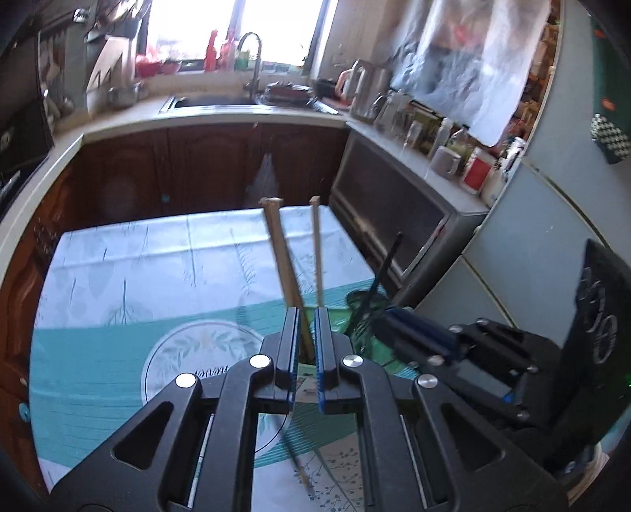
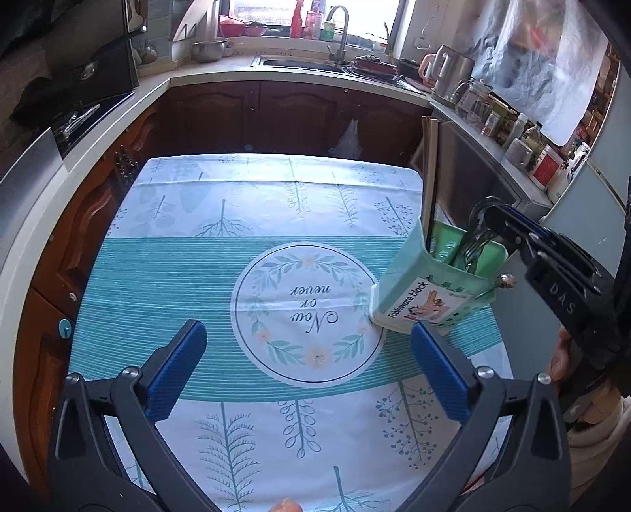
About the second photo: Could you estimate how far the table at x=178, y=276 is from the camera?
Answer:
29.1 cm
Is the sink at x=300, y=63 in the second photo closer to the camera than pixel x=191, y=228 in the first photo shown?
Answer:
no
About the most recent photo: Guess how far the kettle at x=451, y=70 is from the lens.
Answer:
74.2 cm
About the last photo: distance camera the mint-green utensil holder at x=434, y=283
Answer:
21.4 cm
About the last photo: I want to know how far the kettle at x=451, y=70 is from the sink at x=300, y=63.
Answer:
73.2 cm
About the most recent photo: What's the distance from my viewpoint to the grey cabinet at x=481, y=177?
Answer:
66.2 cm
